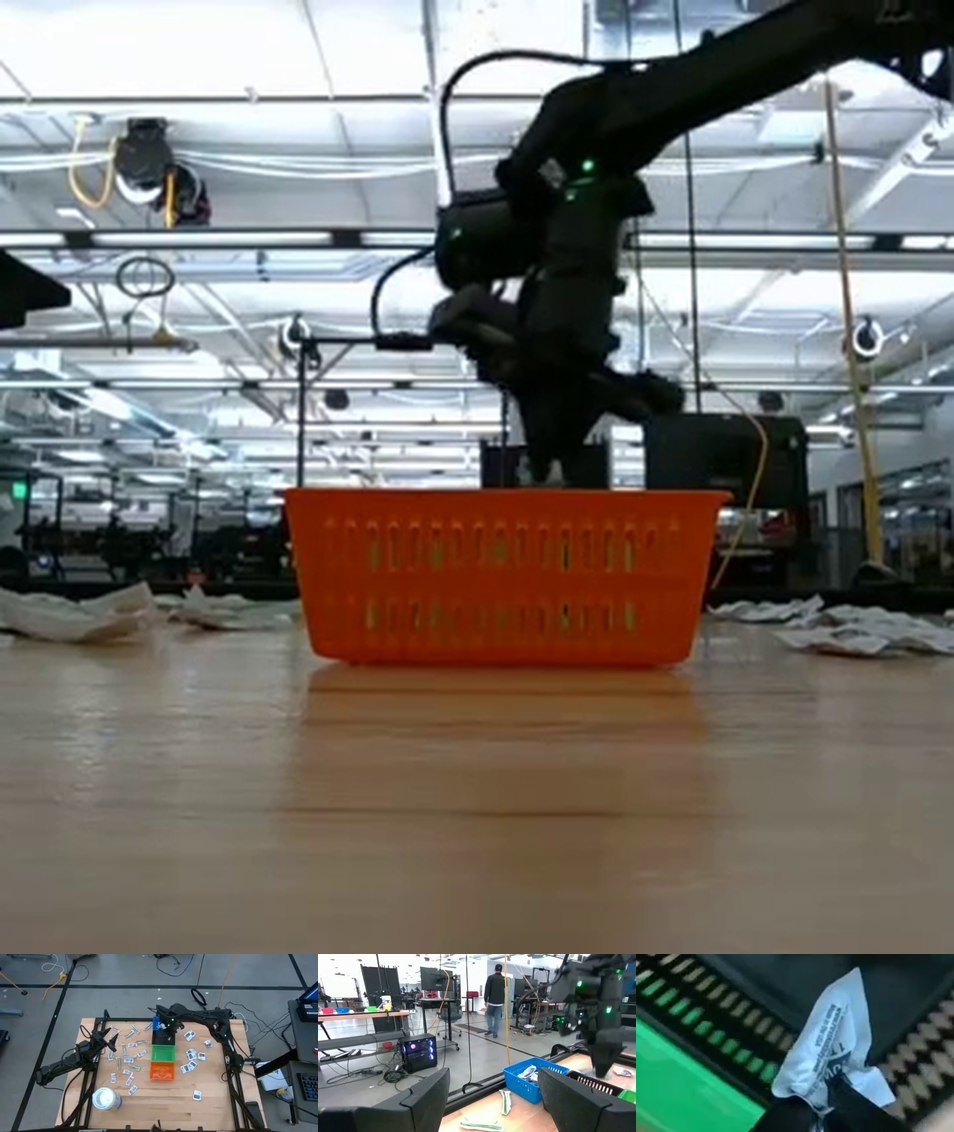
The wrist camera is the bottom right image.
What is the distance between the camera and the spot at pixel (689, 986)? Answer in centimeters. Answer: The spot at pixel (689, 986) sits 17.4 cm from the camera.
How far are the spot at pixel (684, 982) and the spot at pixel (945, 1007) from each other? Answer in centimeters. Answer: From the spot at pixel (684, 982) to the spot at pixel (945, 1007) it is 11.6 cm.
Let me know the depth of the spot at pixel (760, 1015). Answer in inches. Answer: Relative to the camera, the spot at pixel (760, 1015) sits at a depth of 7.4 in.
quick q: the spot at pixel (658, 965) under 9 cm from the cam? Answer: no
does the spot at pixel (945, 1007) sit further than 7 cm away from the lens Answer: yes
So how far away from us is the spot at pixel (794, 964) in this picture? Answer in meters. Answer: Along the camera's viewing axis, the spot at pixel (794, 964) is 0.182 m out.
